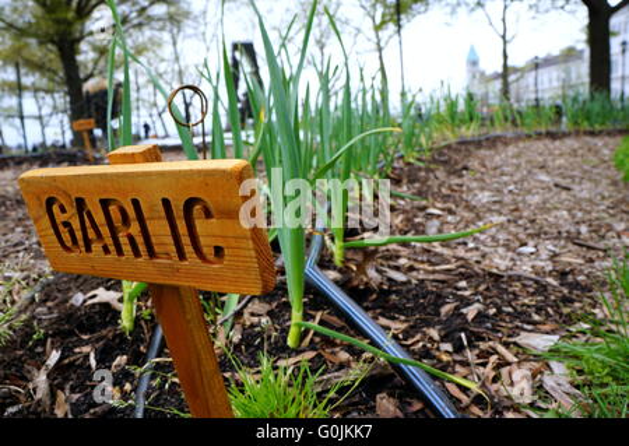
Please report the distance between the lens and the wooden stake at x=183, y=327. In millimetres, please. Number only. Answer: 572
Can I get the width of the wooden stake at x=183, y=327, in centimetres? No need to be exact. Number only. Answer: 4
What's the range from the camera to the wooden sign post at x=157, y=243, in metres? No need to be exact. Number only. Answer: 0.52
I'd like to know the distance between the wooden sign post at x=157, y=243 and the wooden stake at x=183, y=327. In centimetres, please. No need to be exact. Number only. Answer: 10
